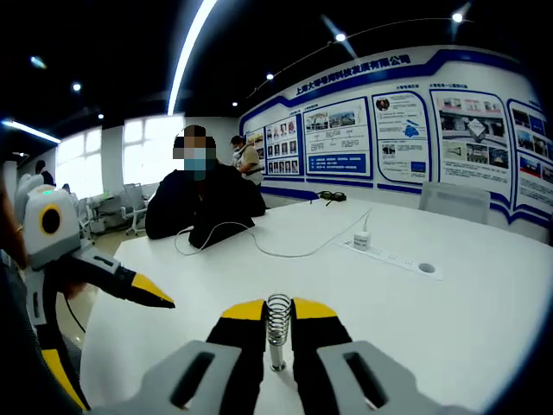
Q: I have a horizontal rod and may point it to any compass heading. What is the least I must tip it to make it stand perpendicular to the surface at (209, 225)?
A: 23°.
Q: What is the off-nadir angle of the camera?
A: 78°.
